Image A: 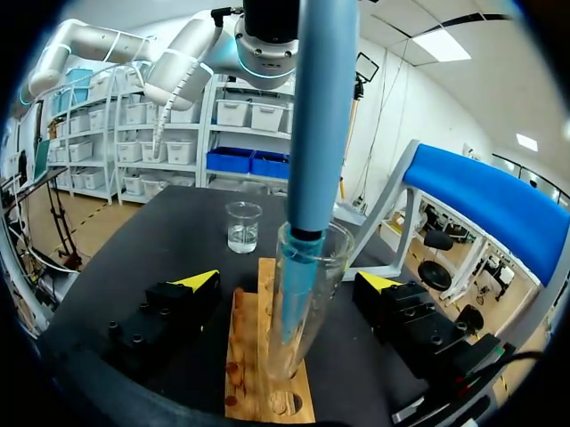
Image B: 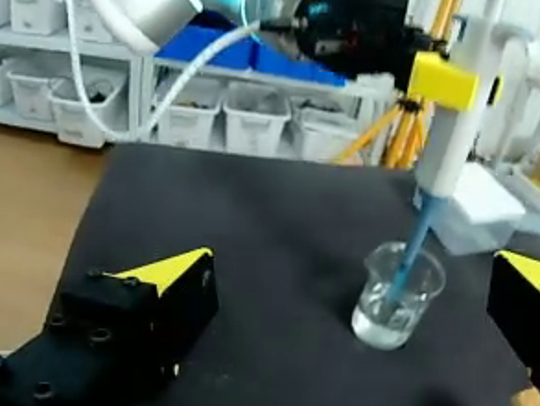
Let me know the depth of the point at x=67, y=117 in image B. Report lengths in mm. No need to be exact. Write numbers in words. one thousand five hundred fifty-four millimetres
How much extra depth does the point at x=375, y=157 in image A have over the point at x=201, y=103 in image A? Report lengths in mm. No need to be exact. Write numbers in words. eight hundred forty-five millimetres
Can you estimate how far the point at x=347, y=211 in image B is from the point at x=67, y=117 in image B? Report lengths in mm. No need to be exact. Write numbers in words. one thousand five hundred eight millimetres
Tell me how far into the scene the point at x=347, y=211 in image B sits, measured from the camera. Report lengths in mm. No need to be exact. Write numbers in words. five hundred two millimetres
